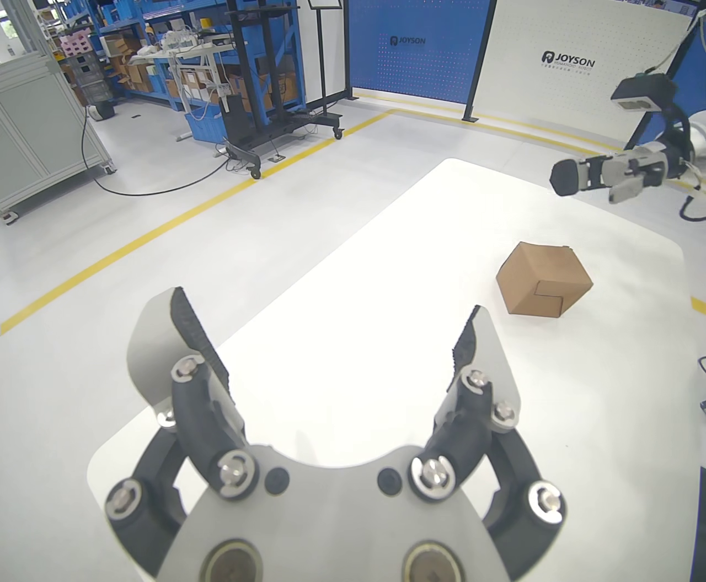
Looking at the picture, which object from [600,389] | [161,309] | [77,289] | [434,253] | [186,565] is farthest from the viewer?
[77,289]

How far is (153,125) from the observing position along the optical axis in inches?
121.41

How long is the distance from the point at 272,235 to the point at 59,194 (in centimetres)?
213.3

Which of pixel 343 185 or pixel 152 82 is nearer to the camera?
pixel 343 185

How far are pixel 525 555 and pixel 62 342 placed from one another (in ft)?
5.508

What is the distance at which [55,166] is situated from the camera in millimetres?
1948

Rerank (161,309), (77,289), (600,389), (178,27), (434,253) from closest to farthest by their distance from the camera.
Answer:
(161,309) < (600,389) < (434,253) < (77,289) < (178,27)

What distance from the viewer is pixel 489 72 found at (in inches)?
90.61

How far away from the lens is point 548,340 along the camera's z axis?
1.251ft

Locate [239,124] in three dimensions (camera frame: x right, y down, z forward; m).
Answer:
(-0.754, -1.313, 1.972)

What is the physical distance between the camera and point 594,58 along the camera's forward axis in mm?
1778

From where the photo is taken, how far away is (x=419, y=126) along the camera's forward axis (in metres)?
2.601

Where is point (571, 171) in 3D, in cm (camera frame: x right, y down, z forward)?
(36.0, -19.2, 38.2)

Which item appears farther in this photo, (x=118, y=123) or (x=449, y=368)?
(x=118, y=123)

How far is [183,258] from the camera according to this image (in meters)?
1.444

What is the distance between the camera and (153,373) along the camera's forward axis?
0.276 feet

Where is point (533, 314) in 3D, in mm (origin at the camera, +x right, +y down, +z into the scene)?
(307, 29, 403)

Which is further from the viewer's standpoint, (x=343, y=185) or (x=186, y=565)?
(x=343, y=185)

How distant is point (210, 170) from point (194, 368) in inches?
99.21

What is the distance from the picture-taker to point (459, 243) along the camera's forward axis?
0.518 metres

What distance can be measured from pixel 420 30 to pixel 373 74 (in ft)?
2.234

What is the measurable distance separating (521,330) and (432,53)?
329.4 centimetres

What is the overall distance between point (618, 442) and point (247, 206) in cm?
189.3
